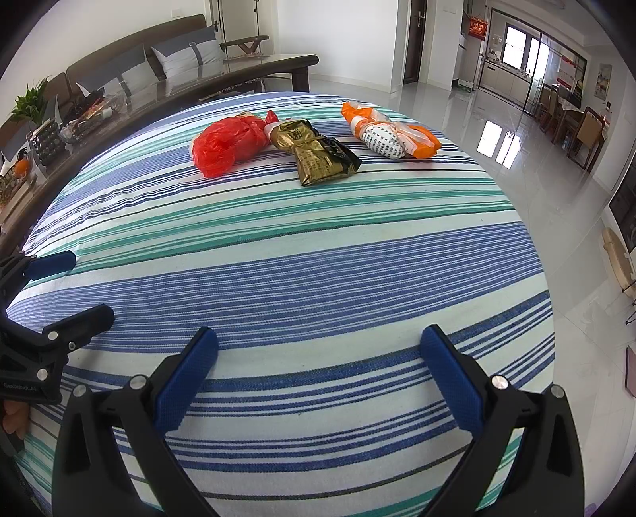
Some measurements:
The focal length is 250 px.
Give the 3D distance separating the spot at (x=433, y=216) and the spot at (x=158, y=228).
(A) 31.6 centimetres (B) 21.2 centimetres (C) 46.9 centimetres
(B)
Give the 3D distance separating the spot at (x=418, y=224) and the spot at (x=251, y=286).
(A) 5.7 centimetres (B) 2.8 centimetres (C) 1.3 centimetres (D) 11.7 centimetres
(D)
Give the 3D distance separating the spot at (x=258, y=426) and the spot at (x=456, y=425).
(A) 9.2 centimetres (B) 15.2 centimetres (C) 5.5 centimetres
(A)
